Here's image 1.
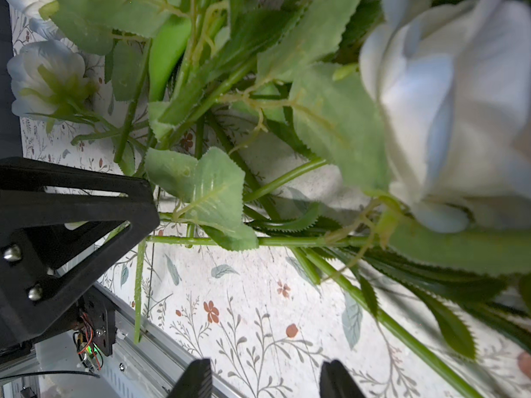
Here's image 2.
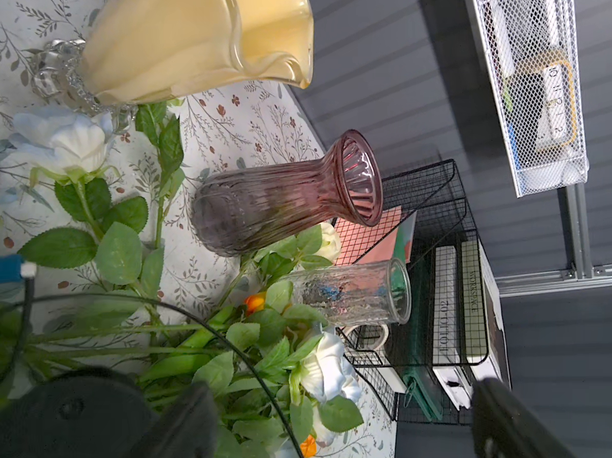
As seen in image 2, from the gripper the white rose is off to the left.
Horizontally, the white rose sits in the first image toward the right.
